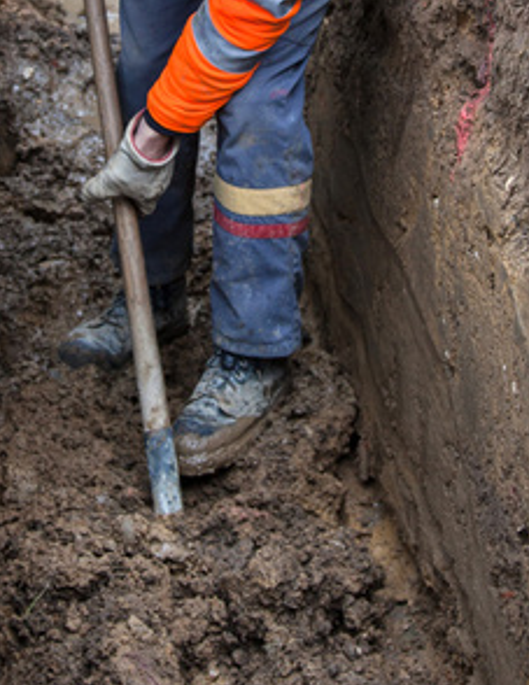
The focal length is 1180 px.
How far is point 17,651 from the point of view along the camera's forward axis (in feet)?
9.42

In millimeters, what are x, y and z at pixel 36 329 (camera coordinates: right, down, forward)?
(-721, -42, 3732)

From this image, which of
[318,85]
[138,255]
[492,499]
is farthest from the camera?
[318,85]

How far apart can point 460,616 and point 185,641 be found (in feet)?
2.16

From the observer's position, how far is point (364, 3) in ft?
11.3

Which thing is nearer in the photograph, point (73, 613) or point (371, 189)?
point (73, 613)

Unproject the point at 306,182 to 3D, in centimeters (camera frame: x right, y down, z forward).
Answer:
(12, -44, 324)

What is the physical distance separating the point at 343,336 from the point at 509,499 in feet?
3.75

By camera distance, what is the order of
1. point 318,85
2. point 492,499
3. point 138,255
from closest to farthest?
1. point 492,499
2. point 138,255
3. point 318,85

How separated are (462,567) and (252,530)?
0.57 meters

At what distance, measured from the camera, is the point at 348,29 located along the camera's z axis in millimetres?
3577

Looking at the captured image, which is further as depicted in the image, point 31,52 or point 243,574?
point 31,52

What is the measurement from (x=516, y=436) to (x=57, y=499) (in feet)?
4.15

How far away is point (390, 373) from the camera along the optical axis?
3371 millimetres

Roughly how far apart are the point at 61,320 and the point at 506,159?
1.66 meters

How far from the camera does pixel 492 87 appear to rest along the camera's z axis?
275cm

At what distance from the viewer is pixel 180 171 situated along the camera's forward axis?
3484 millimetres

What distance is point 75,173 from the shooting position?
13.5 ft

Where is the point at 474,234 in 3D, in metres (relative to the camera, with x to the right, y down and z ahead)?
(0.49, -0.26, 2.80)

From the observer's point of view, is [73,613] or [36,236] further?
[36,236]

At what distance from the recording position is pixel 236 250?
328 centimetres

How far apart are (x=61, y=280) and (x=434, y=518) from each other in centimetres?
147

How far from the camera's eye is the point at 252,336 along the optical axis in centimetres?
340
